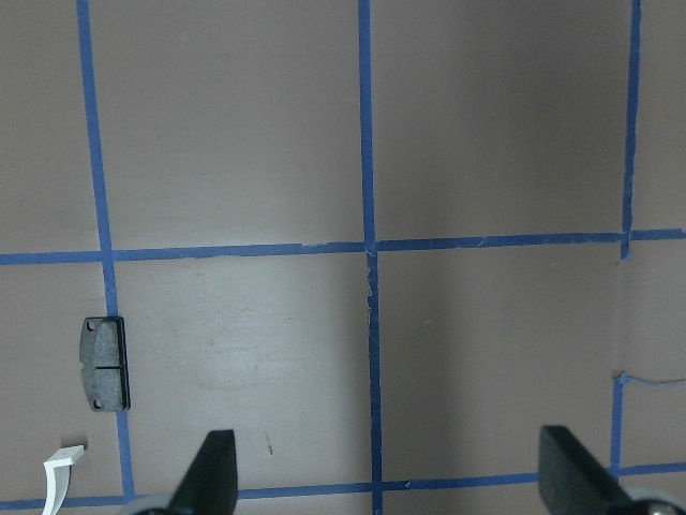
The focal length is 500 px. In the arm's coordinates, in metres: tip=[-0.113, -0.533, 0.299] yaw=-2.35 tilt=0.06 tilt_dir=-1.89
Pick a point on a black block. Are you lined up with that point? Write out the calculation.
Black block: pixel (105, 363)
Where the gripper would land: (344, 292)
Error right in the picture ≈ -0.220 m
Error up in the picture ≈ -0.059 m
Picture right, in the arm's axes = (cos(yaw), sin(yaw)) = (cos(-2.35), sin(-2.35)) = (-0.703, -0.711)
Picture up, in the arm's axes = (-sin(yaw), cos(yaw)) = (0.711, -0.703)
Move = error right × picture right + error up × picture up = -0.220 × (-0.703, -0.711) + (-0.059) × (0.711, -0.703) = (0.113, 0.198) m
Goal = tip + move = (-0.113, -0.533) + (0.113, 0.198) = (0.000, -0.335) m
Distance to move = √(0.113² + 0.198²) = 0.228 m
Lined up (within 0.02 m)? 0.228 ≥ 0.02, so no
